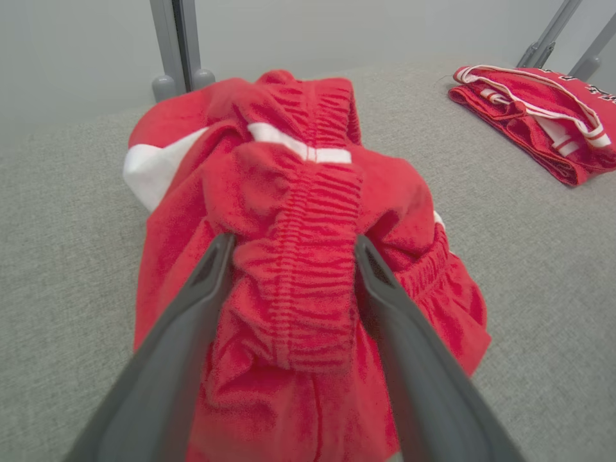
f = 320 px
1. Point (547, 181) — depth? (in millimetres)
272 millimetres
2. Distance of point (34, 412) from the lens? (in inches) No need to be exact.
5 inches
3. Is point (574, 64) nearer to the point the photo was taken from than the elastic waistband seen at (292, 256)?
no
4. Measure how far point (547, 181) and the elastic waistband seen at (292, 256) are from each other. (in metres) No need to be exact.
0.29 metres
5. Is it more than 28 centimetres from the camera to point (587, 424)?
no
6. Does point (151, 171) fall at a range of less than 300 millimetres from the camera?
yes
